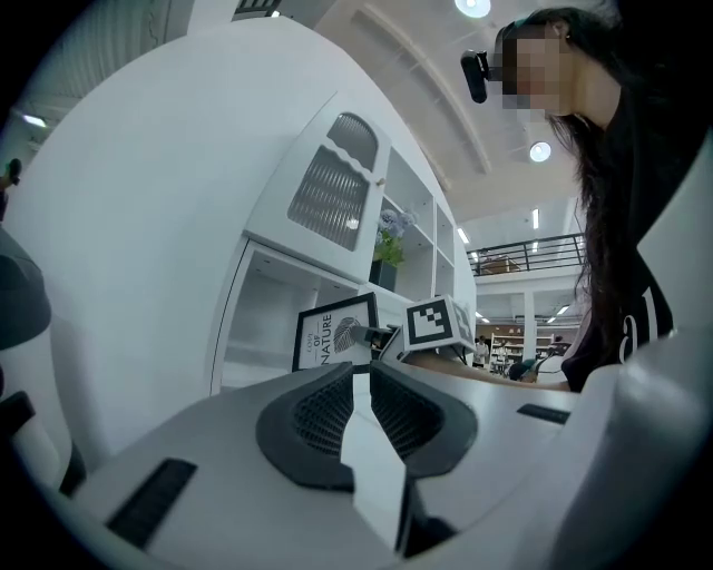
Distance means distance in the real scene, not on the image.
Now find how far pixel <386, 126> is from pixel <461, 284>.
My estimate is 1795 millimetres.
Give me the range from the camera to pixel <251, 249>.
Maybe 274 millimetres.
Depth to pixel <466, 167>, please.
Close to 3958 millimetres.
Of pixel <364, 303> and pixel <438, 238>, is the latter farther from the camera?
yes
please estimate depth for pixel <461, 284>
It's about 1796 millimetres away.
Work out how far pixel <386, 126> is from the camera's viewpoint.
1109 millimetres from the camera.
